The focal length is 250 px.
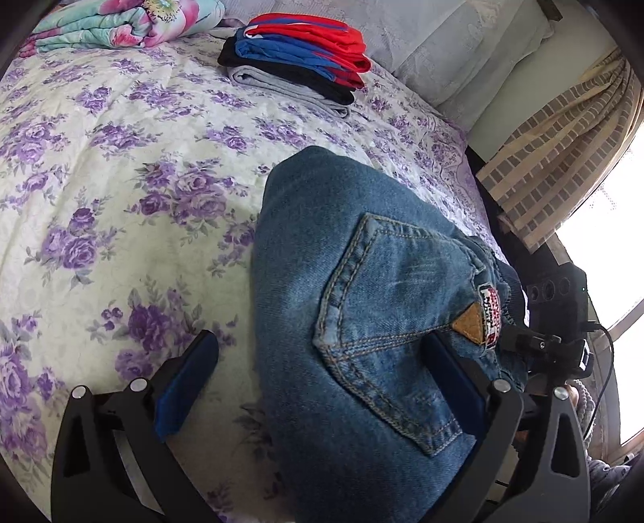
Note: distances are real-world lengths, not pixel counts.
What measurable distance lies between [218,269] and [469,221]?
0.616m

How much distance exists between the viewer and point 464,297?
123 millimetres

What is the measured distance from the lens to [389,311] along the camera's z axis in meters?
0.096

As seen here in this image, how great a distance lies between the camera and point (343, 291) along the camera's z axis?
88 mm

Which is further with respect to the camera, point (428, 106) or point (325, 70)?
point (428, 106)

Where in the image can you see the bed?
(100, 169)

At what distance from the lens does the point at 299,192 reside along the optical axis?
106 millimetres

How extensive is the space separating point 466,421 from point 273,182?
0.137 meters

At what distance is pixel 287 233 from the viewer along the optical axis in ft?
0.330

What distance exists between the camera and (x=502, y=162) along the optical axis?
59.0cm

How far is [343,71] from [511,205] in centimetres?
72.4

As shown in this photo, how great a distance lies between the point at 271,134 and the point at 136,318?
22.8cm

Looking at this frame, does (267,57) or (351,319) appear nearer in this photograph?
(351,319)

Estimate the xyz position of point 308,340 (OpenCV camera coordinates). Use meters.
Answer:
(-0.004, 0.024, 0.077)

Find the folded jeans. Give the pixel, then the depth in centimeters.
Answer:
[362,322], 8.7 centimeters

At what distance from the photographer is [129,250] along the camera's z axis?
0.319ft

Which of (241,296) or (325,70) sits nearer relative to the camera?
(241,296)

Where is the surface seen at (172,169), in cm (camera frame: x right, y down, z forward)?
(-10.2, -6.5, 14.0)

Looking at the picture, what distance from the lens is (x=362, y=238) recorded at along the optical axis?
0.097 meters
